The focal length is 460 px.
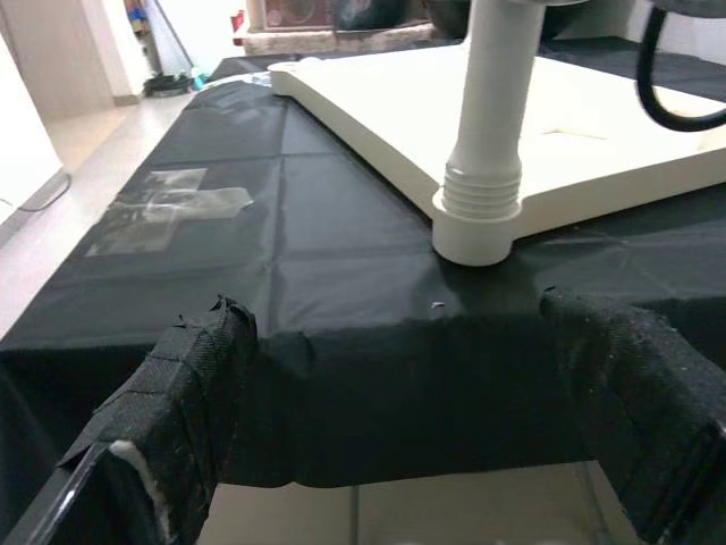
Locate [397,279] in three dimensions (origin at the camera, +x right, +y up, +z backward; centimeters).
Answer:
(1.9, -0.4, -29.6)

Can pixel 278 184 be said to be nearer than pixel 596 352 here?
No

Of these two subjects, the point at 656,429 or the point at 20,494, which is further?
the point at 20,494

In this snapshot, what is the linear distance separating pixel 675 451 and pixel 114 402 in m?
0.079

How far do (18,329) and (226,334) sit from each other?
0.818 ft

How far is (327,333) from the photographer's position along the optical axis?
10.16 inches

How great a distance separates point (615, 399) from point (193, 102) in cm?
71.2

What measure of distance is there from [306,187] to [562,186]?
215 millimetres

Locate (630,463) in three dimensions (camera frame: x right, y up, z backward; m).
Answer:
(0.042, -0.030, -0.073)

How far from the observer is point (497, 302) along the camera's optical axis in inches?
10.73

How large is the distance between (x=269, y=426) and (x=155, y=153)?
1.184ft

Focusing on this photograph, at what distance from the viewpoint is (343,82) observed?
653mm

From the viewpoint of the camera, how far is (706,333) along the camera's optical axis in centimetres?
26.9

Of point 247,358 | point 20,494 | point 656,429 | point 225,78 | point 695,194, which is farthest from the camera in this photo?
point 225,78

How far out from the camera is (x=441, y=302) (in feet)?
0.900

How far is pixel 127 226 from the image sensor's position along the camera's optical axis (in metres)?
0.364

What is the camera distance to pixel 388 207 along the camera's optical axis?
0.381 metres

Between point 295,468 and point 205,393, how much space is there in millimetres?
229

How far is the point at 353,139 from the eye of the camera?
0.483 m

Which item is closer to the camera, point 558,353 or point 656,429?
point 656,429

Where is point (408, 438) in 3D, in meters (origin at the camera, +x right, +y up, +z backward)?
(0.025, -0.099, -0.278)

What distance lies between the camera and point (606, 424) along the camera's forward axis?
7.9 centimetres

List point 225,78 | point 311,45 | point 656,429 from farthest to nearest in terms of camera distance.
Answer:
point 311,45 > point 225,78 > point 656,429
